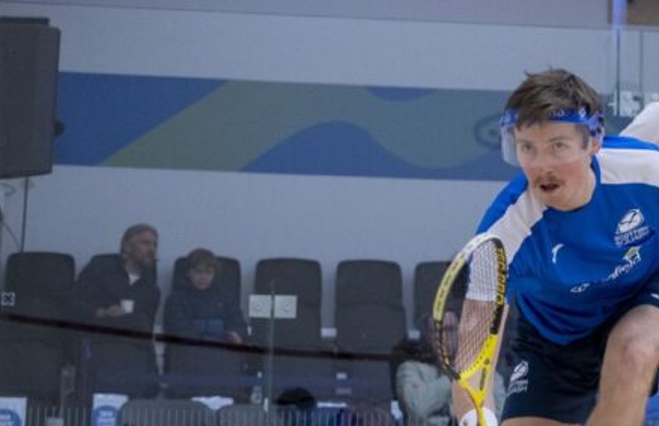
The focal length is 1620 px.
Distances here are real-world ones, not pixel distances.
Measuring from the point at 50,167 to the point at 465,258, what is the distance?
8.49ft

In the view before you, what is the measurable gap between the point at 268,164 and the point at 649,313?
2407 mm

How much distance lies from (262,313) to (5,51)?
98 centimetres

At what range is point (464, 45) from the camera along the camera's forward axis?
15.4 ft

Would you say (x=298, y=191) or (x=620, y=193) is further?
(x=298, y=191)

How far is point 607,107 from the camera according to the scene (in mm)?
4625

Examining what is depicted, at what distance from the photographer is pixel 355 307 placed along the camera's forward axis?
4.34m

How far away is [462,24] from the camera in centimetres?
469

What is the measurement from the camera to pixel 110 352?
4.20 meters

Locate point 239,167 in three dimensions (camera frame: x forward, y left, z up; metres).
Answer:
(4.50, 0.25, 0.13)

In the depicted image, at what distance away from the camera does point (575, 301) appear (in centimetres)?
228

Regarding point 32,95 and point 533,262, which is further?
point 32,95

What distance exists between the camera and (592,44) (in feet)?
15.5

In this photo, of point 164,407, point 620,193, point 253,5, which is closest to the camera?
point 620,193

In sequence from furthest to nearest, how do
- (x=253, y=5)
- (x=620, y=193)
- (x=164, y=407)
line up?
(x=253, y=5)
(x=164, y=407)
(x=620, y=193)

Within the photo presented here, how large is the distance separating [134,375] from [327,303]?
0.56 metres

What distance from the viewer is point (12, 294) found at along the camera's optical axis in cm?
419

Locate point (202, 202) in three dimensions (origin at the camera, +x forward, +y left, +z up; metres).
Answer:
(4.45, 0.35, 0.03)

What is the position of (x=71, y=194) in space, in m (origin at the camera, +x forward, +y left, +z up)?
(4.35, 0.70, 0.05)

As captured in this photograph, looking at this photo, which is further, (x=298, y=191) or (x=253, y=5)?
(x=253, y=5)

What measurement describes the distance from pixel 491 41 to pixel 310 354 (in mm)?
1084

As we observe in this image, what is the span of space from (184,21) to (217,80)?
204mm

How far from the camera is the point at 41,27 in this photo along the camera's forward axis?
14.5 feet
